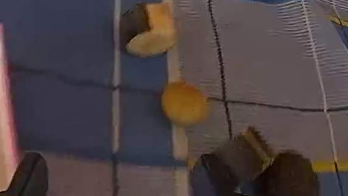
I'm about to grab the small yellowish ball seen at column 183, row 103. How wide is it?
A) 3.1 cm
B) 2.0 cm

A

What distance is the pink-walled box seen at column 0, row 67 from the camera at?
A) 18.3 cm
B) 10.5 cm
C) 32.1 cm
D) 56.1 cm

A

Now find how far the small yellowish ball seen at column 183, row 103 is from the pink-walled box seen at column 0, row 67.
A) 34.0 cm
B) 19.1 cm
C) 10.8 cm

C

What's the camera's distance to the small yellowish ball seen at column 183, row 103?
A) 12.8 cm
B) 22.0 cm
C) 7.4 cm
D) 4.3 cm

B

